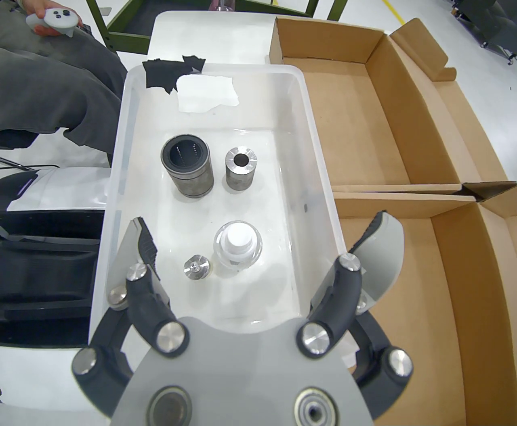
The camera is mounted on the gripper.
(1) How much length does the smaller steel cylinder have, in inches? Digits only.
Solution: 2.4
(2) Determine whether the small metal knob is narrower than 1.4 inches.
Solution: Yes
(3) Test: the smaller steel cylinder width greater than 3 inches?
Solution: No
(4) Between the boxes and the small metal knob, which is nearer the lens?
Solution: small metal knob
